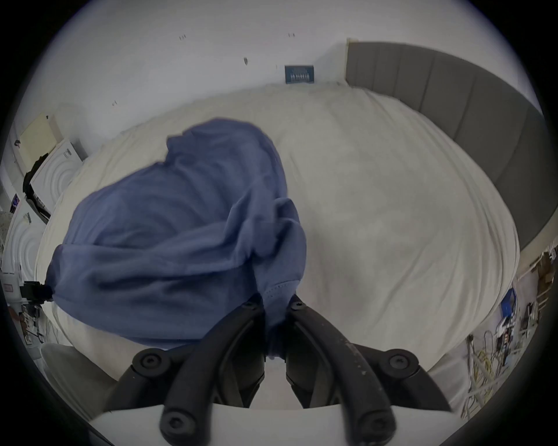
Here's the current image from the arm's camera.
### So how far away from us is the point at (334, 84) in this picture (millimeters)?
695 millimeters

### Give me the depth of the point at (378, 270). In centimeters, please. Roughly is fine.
14 centimeters

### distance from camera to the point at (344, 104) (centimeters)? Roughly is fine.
38 centimeters

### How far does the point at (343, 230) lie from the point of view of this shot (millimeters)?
167 millimeters

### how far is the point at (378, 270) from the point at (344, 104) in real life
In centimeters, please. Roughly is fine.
47 centimeters

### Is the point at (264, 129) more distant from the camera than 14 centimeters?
Yes

